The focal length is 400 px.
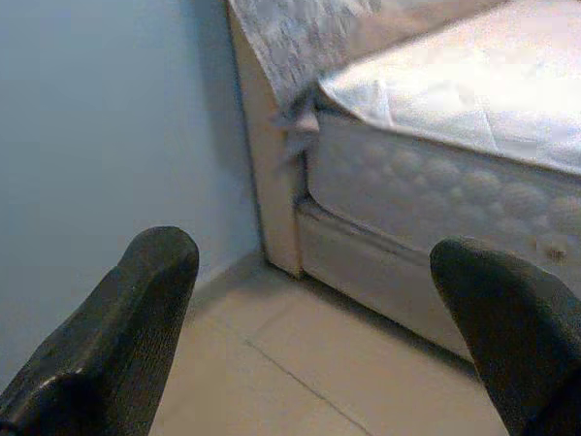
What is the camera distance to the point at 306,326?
0.91 m

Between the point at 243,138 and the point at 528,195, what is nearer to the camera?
the point at 528,195

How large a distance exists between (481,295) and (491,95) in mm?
668

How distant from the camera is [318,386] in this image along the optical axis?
804mm

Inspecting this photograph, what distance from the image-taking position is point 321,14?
74.8 centimetres

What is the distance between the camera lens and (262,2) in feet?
2.20

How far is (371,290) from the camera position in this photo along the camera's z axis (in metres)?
0.87

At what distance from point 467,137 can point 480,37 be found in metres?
0.53

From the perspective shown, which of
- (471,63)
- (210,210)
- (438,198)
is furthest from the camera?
(210,210)

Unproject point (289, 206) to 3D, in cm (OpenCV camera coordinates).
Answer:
(-0.3, -2.7, 91.2)

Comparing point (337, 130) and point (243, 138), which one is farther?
point (243, 138)

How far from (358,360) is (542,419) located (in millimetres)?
821

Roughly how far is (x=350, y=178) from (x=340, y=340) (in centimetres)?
36.3

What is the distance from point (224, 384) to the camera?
83.3 centimetres

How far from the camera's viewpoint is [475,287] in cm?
8.6

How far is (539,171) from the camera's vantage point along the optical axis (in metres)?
0.54

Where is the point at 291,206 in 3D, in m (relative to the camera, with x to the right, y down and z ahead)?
(0.002, -0.026, 0.910)

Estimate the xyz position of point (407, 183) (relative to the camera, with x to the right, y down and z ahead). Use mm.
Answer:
(203, -60, 687)

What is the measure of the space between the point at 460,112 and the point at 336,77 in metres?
0.27

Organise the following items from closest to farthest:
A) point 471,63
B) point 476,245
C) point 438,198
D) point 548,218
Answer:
point 476,245
point 548,218
point 438,198
point 471,63

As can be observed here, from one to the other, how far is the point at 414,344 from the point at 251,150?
1.831 feet

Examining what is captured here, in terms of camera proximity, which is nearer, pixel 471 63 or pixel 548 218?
pixel 548 218

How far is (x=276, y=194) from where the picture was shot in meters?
0.92
